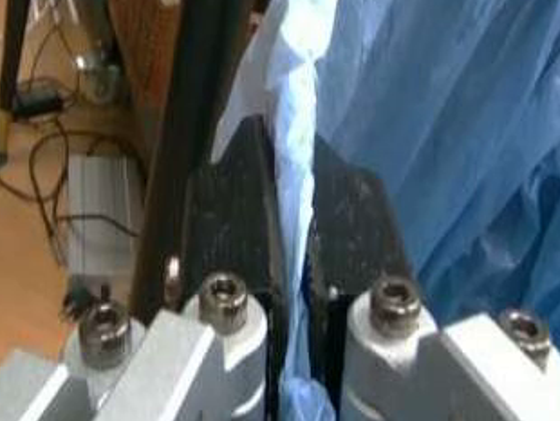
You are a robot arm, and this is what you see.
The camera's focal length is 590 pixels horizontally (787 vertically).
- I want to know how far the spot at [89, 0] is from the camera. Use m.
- 1.335 m
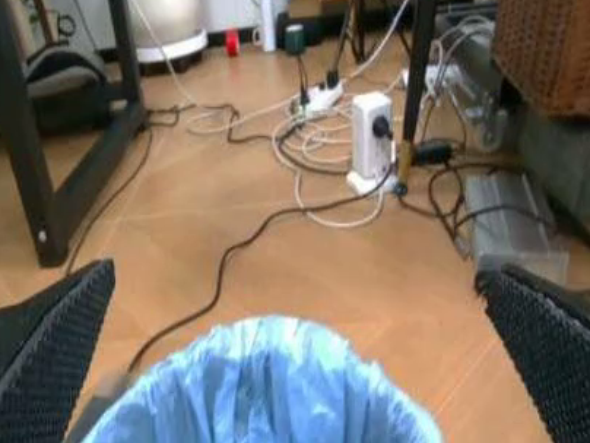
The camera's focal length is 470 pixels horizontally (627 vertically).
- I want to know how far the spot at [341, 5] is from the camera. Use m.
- 2.242 m
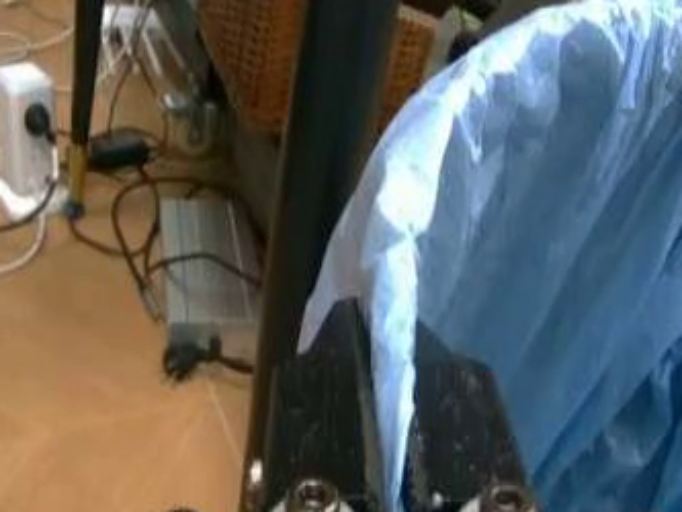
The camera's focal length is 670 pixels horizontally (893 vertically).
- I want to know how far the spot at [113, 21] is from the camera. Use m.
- 1.594 m
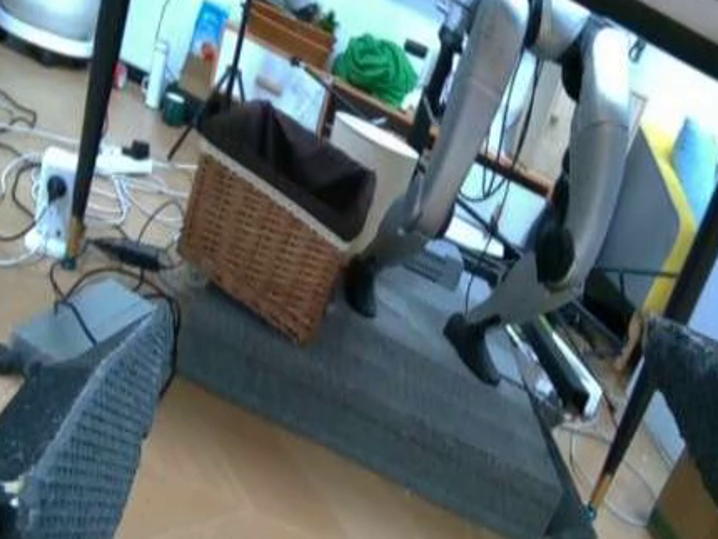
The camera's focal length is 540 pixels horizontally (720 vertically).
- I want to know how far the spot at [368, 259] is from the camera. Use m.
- 1.287 m
